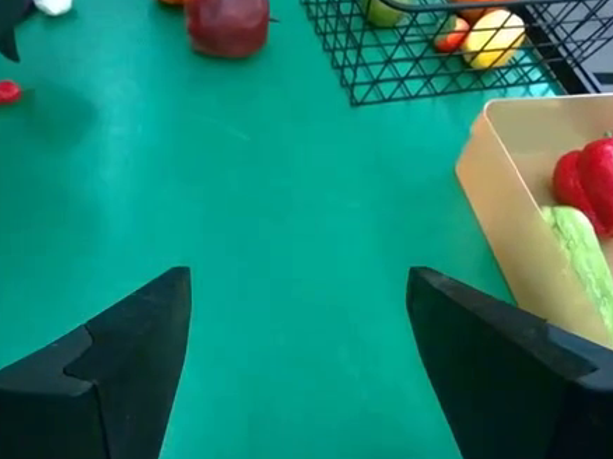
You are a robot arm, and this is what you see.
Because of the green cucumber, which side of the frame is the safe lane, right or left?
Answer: left
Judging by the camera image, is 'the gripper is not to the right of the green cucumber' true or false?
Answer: true
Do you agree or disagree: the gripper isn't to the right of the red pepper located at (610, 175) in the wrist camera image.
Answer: agree
